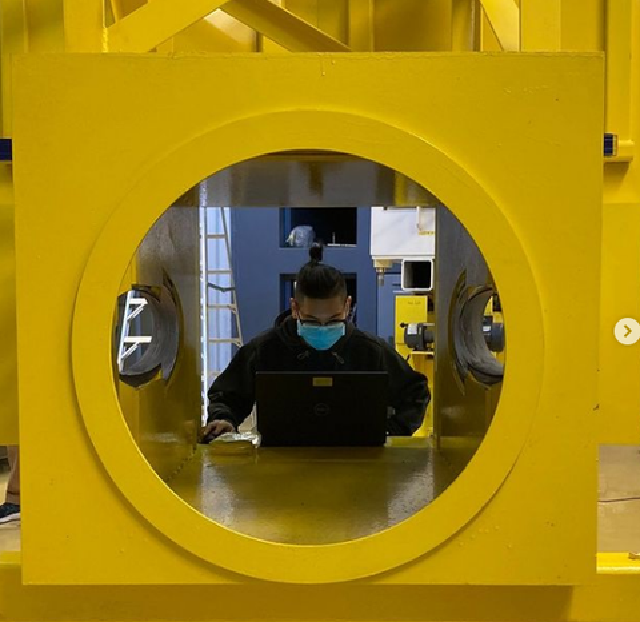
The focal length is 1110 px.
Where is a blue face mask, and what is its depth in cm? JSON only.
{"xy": [320, 335], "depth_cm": 338.8}
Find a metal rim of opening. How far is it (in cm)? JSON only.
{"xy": [212, 162], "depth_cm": 194.4}
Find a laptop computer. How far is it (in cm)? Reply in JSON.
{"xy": [322, 409], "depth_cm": 283.6}
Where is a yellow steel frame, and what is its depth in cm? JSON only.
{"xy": [275, 135], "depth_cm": 194.7}
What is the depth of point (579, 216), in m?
1.943
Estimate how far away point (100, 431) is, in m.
1.958
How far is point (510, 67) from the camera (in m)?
1.935
